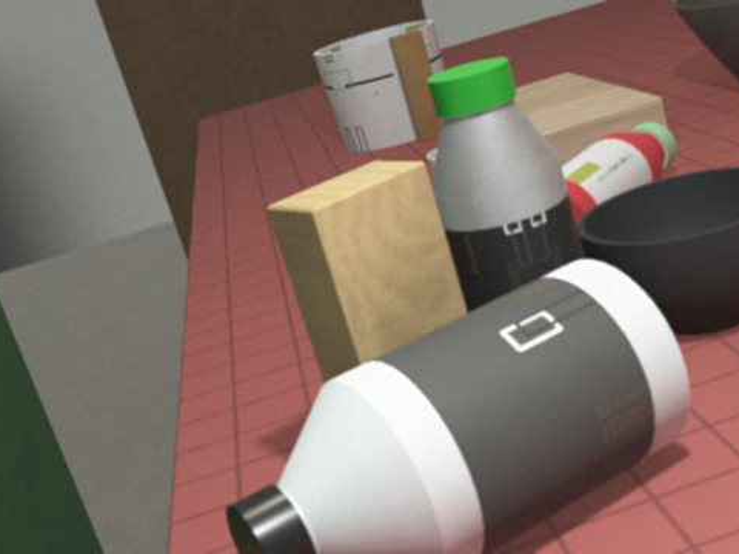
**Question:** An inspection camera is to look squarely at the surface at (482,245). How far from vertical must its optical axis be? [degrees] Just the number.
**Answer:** 90

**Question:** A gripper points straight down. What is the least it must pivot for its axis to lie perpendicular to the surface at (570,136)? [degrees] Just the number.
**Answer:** 89

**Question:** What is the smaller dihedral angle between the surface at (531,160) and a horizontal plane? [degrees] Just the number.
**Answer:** 66

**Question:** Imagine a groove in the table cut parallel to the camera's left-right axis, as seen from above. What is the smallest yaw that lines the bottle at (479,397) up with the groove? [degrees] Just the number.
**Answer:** 29

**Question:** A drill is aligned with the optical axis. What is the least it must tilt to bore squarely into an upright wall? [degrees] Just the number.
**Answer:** 16

